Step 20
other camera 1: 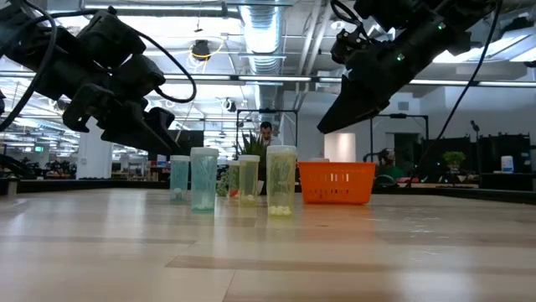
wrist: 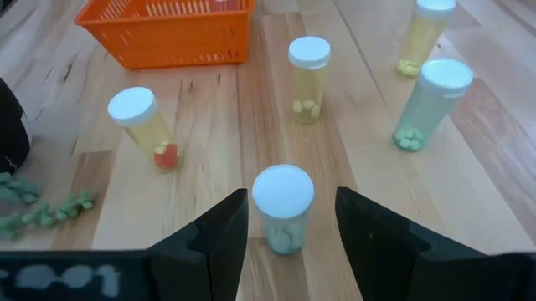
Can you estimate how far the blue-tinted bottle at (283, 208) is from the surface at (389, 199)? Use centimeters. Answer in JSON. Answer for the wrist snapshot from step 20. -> {"answer_cm": 9.7}
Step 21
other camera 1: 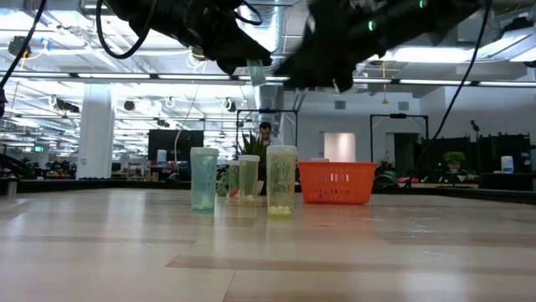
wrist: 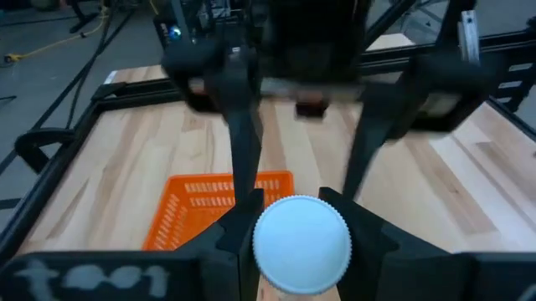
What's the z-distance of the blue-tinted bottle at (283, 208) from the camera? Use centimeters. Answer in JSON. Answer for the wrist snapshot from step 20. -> {"answer_cm": 10.9}
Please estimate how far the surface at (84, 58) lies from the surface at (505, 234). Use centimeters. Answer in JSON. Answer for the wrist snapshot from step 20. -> {"answer_cm": 39.5}
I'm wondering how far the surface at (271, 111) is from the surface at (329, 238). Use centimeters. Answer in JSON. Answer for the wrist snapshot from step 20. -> {"answer_cm": 11.3}
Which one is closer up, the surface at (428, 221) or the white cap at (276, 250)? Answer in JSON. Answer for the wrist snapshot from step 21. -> {"answer": "white cap at (276, 250)"}
